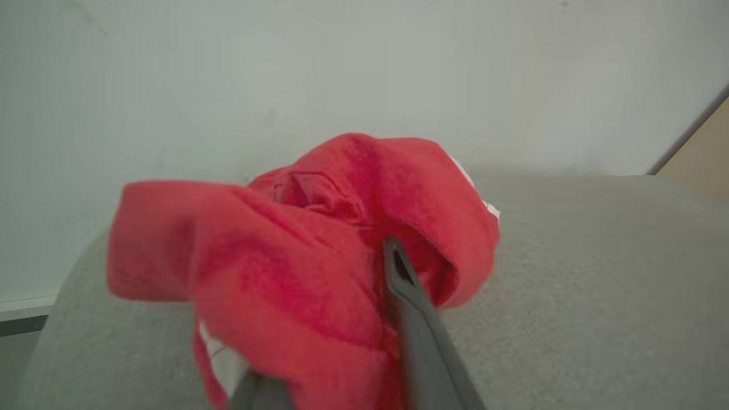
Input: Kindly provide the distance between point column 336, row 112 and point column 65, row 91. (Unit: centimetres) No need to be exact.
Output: My estimate is 25 centimeters.
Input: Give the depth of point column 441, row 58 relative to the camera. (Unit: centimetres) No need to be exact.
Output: That's 32 centimeters.
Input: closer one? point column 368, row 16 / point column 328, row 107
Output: Point column 368, row 16 is closer to the camera.
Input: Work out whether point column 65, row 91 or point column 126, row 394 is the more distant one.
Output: I think point column 65, row 91.
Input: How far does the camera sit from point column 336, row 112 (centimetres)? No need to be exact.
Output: Approximately 32 centimeters.
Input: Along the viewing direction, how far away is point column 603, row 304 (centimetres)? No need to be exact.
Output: Somewhere near 15 centimeters.
